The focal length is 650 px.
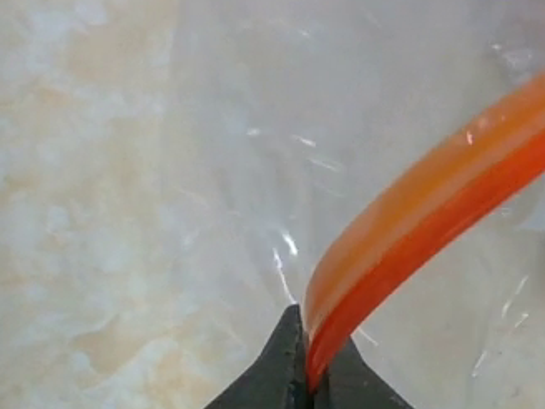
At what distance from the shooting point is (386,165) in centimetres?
38.7

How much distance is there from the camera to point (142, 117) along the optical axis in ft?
1.299

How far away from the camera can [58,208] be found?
382mm

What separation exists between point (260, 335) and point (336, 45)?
183 millimetres

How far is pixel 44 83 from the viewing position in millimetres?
402

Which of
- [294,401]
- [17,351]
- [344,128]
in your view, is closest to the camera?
[294,401]

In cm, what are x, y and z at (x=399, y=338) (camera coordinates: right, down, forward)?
(7.2, 7.6, 36.1)

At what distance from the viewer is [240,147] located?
0.390 m

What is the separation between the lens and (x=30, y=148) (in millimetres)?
391

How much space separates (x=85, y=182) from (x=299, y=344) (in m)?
0.292

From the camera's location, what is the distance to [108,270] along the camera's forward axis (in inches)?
14.68

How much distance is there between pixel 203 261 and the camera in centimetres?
37.3

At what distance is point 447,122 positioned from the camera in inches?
15.47

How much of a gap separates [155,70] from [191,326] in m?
0.156

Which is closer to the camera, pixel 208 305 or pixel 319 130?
pixel 208 305

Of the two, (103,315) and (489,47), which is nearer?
(103,315)

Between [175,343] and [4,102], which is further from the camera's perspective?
[4,102]

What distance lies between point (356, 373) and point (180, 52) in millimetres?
333

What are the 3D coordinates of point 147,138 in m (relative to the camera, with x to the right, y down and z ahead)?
(-0.074, -0.038, 0.392)

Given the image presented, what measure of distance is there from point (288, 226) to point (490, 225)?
0.120 metres

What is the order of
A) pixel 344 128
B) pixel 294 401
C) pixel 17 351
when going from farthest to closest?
pixel 344 128 > pixel 17 351 > pixel 294 401

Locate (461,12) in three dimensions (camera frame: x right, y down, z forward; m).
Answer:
(0.120, -0.121, 0.411)

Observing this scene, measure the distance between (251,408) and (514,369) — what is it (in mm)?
309
